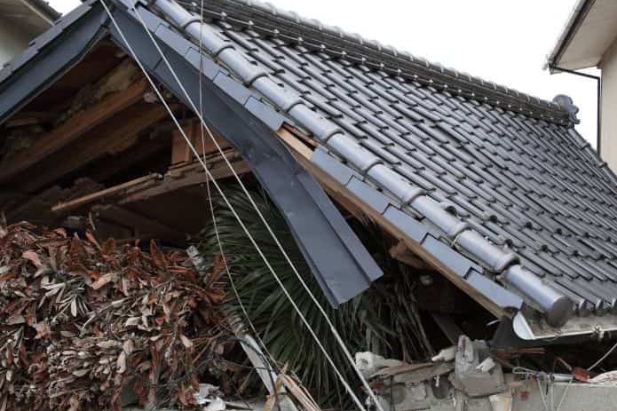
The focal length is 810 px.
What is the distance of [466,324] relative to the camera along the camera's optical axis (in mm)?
6136

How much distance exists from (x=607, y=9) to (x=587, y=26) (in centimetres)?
81

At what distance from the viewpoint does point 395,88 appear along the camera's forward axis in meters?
7.75

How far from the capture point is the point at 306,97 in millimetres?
5664

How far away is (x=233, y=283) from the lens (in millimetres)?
5864

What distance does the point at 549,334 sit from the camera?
14.2 ft

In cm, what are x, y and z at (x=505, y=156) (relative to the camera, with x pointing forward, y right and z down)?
(788, 192, -48)

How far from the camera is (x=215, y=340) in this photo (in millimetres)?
5554

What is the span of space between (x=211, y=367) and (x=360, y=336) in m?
1.05

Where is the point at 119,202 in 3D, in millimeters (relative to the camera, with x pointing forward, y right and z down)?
(7379, -1729, -25)

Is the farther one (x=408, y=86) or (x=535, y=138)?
(x=535, y=138)

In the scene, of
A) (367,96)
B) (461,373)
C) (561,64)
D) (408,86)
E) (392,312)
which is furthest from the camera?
(561,64)

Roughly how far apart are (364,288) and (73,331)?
6.31ft

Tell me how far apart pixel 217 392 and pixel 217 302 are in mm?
620

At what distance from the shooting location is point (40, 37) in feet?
19.8

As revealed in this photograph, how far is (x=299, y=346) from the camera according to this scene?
5.66m

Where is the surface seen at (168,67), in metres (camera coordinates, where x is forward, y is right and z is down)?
(5.53, -0.96, -0.95)

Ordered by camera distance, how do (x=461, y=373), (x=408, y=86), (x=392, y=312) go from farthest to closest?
(x=408, y=86) > (x=392, y=312) > (x=461, y=373)

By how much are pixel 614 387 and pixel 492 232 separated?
114cm

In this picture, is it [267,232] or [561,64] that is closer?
[267,232]

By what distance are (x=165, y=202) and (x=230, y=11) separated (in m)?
1.96

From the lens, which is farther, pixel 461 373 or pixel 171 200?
pixel 171 200

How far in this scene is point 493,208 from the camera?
5789mm
